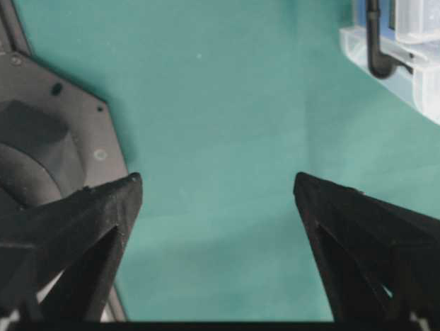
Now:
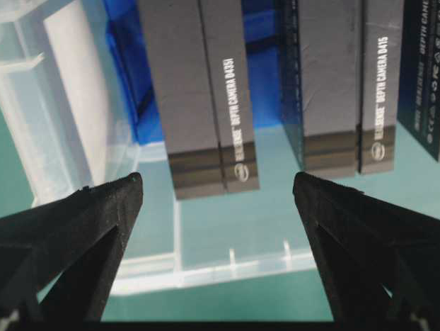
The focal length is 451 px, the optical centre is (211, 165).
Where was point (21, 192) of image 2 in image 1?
[244, 103]
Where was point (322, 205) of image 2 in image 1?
on the gripper
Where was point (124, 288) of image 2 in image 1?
out of view
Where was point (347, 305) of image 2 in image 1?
on the gripper
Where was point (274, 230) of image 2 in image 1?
out of view
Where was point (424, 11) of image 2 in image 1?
out of view
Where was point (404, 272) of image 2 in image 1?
on the gripper
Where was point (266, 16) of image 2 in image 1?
out of view
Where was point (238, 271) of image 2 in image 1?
out of view
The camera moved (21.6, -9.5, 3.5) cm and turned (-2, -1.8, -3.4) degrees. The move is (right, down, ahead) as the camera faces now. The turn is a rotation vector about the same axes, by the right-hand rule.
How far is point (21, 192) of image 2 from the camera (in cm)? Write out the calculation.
Match in image 1: (244, 103)
Lens distortion: small
Corrected for the turn = (244, 103) rotated by (2, 1.8, 3.4) degrees = (263, 89)
Disparity in x = 263 - 21 = 242 px
Pixels from centre = 263 - 211 = 52 px
Depth = (focal length * move right - pixels from centre * move ahead) / disparity = (451 * 21.6 - 52 * 3.5) / 242 = (9741.6 - 182) / 242 = 9559.6 / 242 = 39.5 cm
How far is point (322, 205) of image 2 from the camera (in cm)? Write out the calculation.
Match in image 1: it moves with the camera, so can't triangulate
Depth by eye ≈ 13.4 cm
